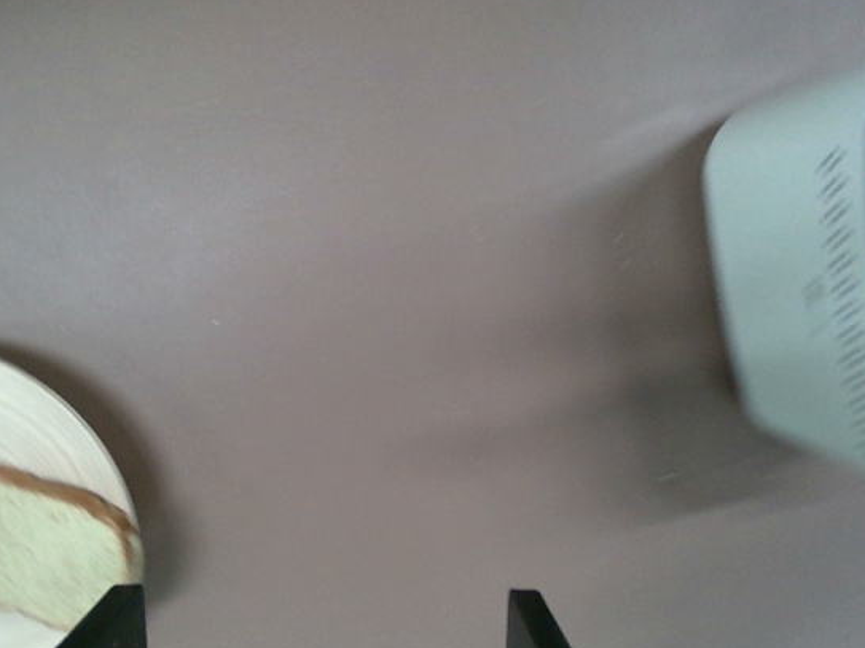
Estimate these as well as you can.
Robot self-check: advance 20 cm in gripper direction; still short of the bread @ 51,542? Yes.
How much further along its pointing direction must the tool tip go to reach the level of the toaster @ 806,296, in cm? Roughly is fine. ~20 cm.
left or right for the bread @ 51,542 Left.
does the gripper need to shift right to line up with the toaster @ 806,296 Yes.
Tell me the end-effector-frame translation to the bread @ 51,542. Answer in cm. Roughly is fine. 23 cm left, 10 cm down, 30 cm forward.
